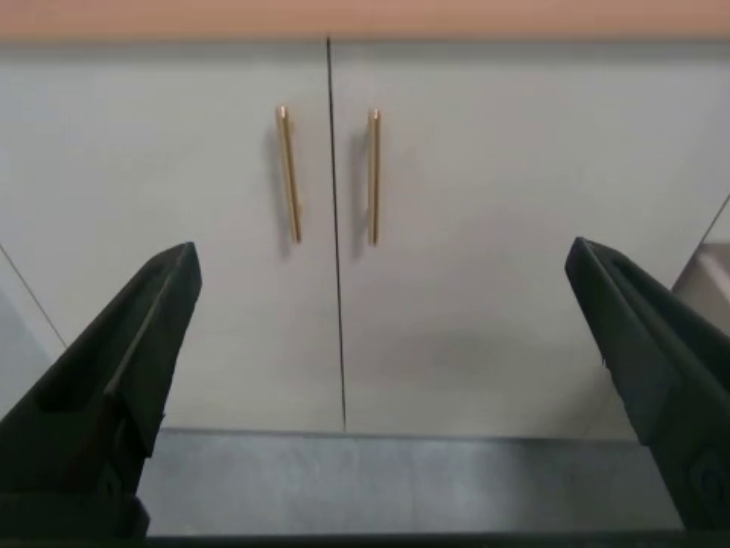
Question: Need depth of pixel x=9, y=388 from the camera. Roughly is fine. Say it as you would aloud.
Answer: Sixty-three centimetres.

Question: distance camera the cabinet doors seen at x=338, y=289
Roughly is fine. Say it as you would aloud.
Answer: Fifty-nine centimetres.

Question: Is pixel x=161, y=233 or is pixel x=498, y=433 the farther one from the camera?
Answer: Pixel x=498, y=433.

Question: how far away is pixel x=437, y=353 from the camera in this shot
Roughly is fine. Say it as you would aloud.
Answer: Sixty-seven centimetres.

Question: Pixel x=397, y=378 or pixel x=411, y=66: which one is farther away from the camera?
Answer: Pixel x=397, y=378.

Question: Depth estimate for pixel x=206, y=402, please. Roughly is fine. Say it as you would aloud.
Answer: Seventy-eight centimetres.

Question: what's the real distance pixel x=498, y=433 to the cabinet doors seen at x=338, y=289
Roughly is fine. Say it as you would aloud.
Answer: Forty-one centimetres.

